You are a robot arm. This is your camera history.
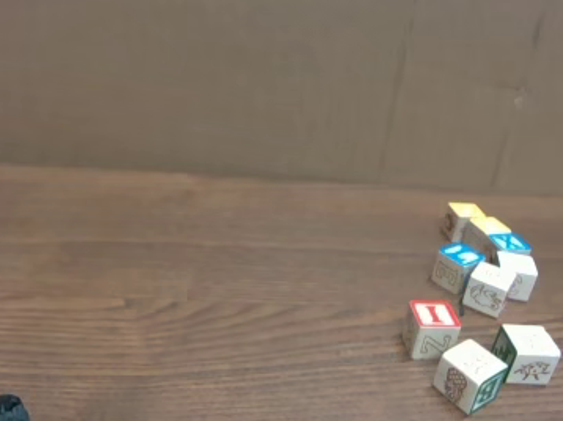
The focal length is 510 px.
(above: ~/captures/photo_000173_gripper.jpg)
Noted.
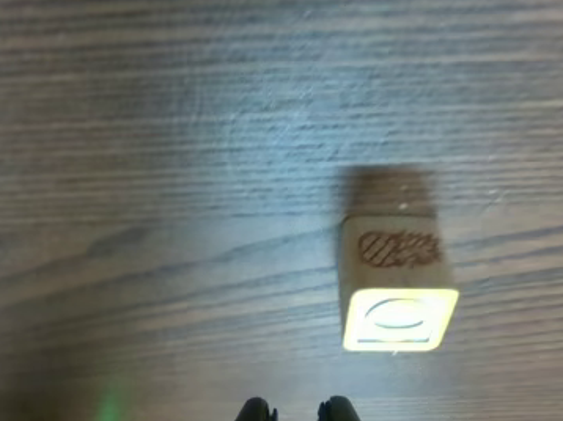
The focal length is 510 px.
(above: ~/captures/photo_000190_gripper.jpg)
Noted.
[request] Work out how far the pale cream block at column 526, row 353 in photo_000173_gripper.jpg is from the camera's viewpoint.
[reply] In camera coordinates, the pale cream block at column 526, row 353 in photo_000173_gripper.jpg has a depth of 0.333 metres.
